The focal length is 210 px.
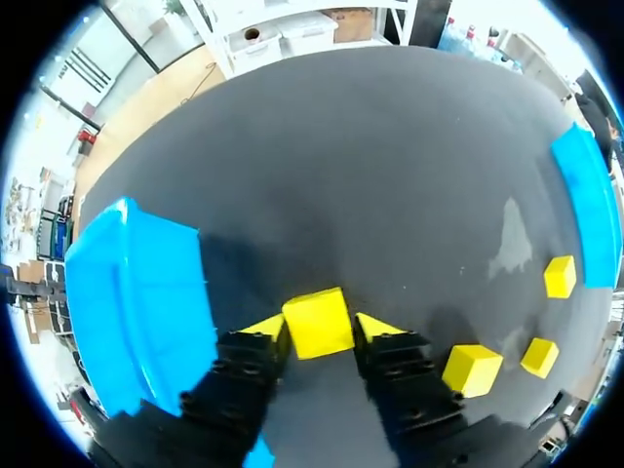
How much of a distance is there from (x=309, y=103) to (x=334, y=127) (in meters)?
0.04

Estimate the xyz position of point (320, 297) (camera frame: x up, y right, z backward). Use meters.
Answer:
(-0.029, -0.001, -0.096)

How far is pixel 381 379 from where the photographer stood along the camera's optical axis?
0.06 m

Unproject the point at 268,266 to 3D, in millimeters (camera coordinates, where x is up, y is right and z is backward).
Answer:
(-18, -34, -128)

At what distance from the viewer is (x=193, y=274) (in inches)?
4.49

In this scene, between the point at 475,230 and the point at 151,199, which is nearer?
the point at 475,230

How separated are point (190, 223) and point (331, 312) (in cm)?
12.5

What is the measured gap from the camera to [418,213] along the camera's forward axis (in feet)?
0.41

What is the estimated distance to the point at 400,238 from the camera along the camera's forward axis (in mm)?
125

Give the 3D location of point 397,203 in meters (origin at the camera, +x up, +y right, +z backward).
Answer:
(0.023, 0.050, -0.128)

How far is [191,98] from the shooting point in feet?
0.55

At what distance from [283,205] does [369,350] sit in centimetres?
10.1

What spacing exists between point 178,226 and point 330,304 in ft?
0.34

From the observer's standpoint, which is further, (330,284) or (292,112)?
(292,112)

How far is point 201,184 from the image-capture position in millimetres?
142

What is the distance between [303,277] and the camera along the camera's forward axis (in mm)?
126

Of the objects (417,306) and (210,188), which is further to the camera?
(210,188)

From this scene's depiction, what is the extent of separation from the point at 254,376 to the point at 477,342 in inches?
6.04

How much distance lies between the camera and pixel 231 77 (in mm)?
164

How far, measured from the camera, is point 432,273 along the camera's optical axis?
119mm

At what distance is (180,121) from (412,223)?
9.84 inches
